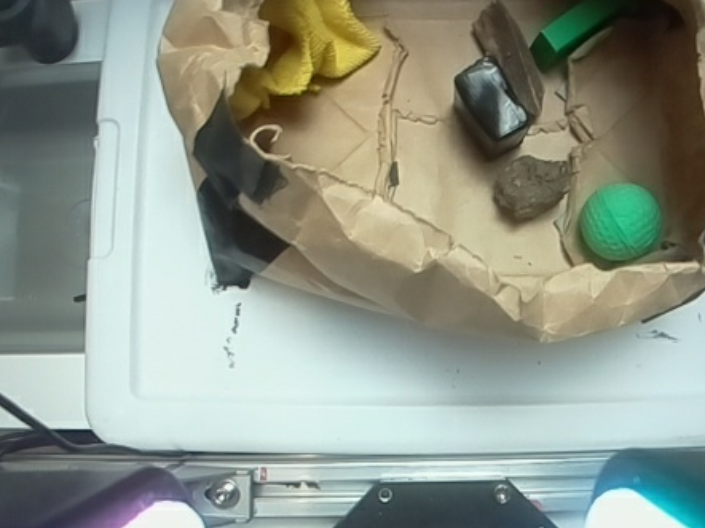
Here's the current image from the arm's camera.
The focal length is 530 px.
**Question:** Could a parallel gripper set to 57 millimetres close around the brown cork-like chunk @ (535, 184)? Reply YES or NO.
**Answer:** YES

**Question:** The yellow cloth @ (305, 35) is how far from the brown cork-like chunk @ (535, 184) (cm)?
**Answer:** 13.7 centimetres

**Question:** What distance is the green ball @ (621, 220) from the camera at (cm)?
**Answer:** 25.6 centimetres

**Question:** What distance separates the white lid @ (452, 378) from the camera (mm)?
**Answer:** 281 millimetres

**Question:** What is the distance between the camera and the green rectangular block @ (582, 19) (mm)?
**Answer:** 271 millimetres

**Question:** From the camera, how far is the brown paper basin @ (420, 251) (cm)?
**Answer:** 17.2 centimetres

